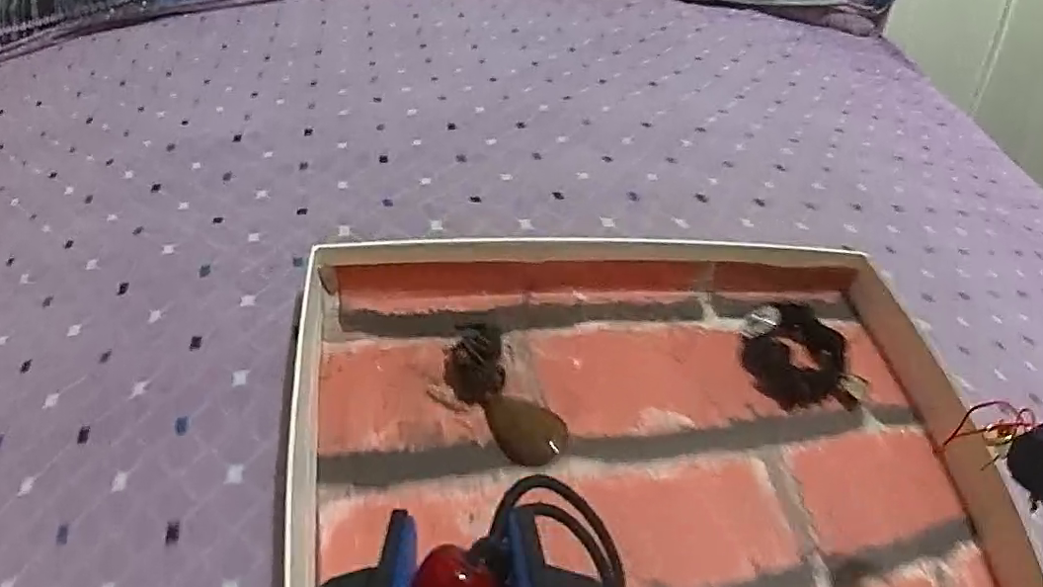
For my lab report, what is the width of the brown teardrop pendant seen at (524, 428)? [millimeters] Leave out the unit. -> 25
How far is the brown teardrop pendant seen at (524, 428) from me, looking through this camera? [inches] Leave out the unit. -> 9.8
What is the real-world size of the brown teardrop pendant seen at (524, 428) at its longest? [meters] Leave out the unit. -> 0.037
